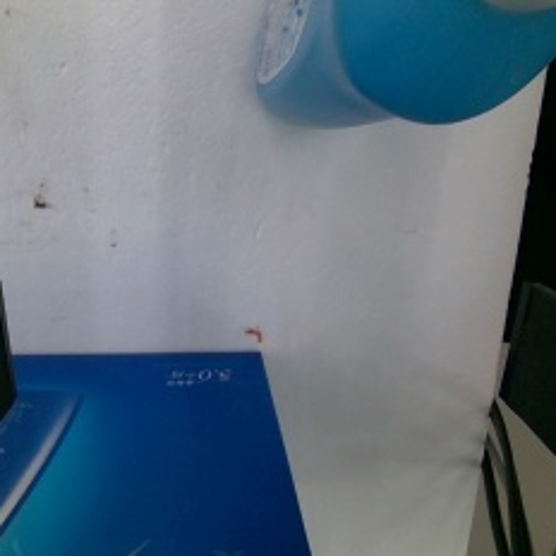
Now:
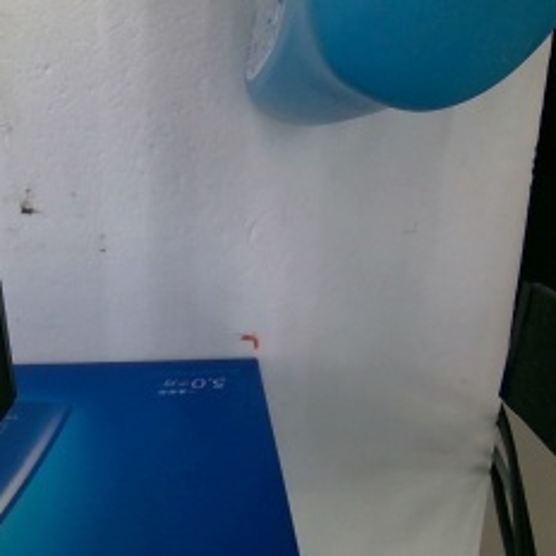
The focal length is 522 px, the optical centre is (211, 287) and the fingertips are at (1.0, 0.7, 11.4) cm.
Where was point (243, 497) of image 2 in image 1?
[253, 483]
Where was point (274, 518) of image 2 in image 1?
[281, 506]
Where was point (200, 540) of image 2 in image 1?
[212, 523]
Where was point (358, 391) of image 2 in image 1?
[358, 385]
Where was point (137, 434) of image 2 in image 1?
[148, 423]
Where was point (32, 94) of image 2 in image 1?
[47, 92]
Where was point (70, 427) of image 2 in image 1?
[83, 416]
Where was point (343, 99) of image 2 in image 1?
[358, 108]
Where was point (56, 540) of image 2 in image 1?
[76, 521]
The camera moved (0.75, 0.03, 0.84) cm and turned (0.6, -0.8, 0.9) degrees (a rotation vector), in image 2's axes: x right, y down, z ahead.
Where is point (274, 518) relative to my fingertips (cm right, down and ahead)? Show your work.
Same point in image 1: (281, 506)
Lens distortion: small
With the camera's turn undone = (281, 506) rotated by (-0.6, 0.8, -0.9) degrees = (292, 512)
Parallax in x = 292 - 274 = 18 px
Pixels from centre = 292 - 211 = 81 px
Depth = (focal length * move right - pixels from centre * move ahead) / parallax = (522 * 0.75 - 81 * 0.84) / 18 = (391.5 - 68.04) / 18 = 323.46 / 18 = 18.0 cm
Right of the camera = (x - centre x) * depth / focal length = (274 - 211) * 18.0 / 522 = 2.2 cm
Down from the camera = (y - centre y) * depth / focal length = (518 - 287) * 18.0 / 522 = 8.0 cm
Offset = (right, down, depth) - fingertips = (2.2, 8.0, 18.0) - (1.0, 0.7, 11.4) = (1.2, 7.3, 6.6) cm
Would closing now pinch that exact spot? no
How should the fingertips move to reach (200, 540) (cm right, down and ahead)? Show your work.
Same point in image 1: (212, 523)
Lens distortion: small
With the camera's turn undone = (212, 523) rotated by (-0.6, 0.8, -0.9) degrees = (223, 530)
Parallax in x = 223 - 200 = 23 px
Pixels from centre = 223 - 211 = 12 px
Depth = (focal length * move right - pixels from centre * move ahead) / parallax = (522 * 0.75 - 12 * 0.84) / 23 = (391.5 - 10.08) / 23 = 381.42 / 23 = 16.6 cm
Right of the camera = (x - centre x) * depth / focal length = (200 - 211) * 16.6 / 522 = -0.3 cm
Down from the camera = (y - centre y) * depth / focal length = (540 - 287) * 16.6 / 522 = 8.0 cm
Offset = (right, down, depth) - fingertips = (-0.3, 8.0, 16.6) - (1.0, 0.7, 11.4) = (-1.3, 7.3, 5.2) cm
Would closing now pinch that exact spot? no
